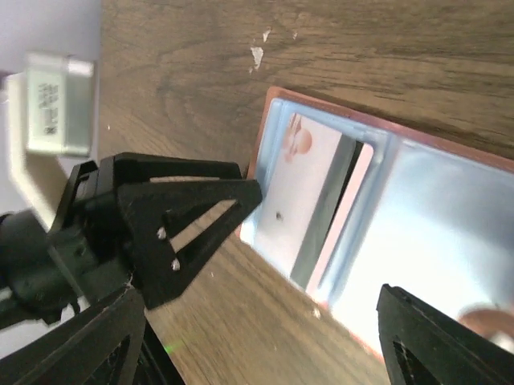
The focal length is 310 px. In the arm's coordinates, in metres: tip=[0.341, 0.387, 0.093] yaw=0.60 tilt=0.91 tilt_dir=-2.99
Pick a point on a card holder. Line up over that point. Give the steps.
Card holder: at (422, 222)
Going straight down, the gripper lands at: (378, 261)
Gap right in the image ≈ 0.018 m
Gap up in the image ≈ 0.021 m
Image right, in the arm's axes = (cos(yaw), sin(yaw)) = (cos(0.60), sin(0.60)) = (0.825, 0.565)
Image up, in the arm's axes = (-sin(yaw), cos(yaw)) = (-0.565, 0.825)
Move = gap right × image right + gap up × image up = 0.018 × (0.825, 0.565) + 0.021 × (-0.565, 0.825) = (0.003, 0.027) m
New position = tip + move = (0.341, 0.387) + (0.003, 0.027) = (0.344, 0.414) m
Length of the move = √(0.003² + 0.027²) = 0.027 m
Lined up to begin with (within 0.02 m)? 0.027 ≥ 0.02, so no
